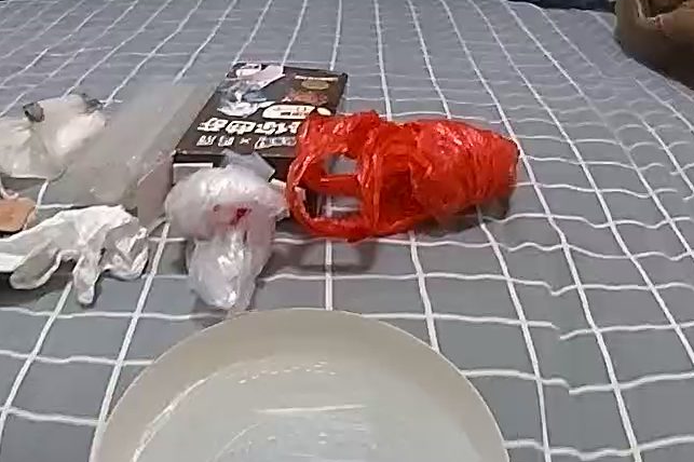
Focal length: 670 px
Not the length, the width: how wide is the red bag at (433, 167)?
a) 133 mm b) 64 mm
b
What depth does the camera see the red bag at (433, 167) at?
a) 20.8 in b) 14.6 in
b
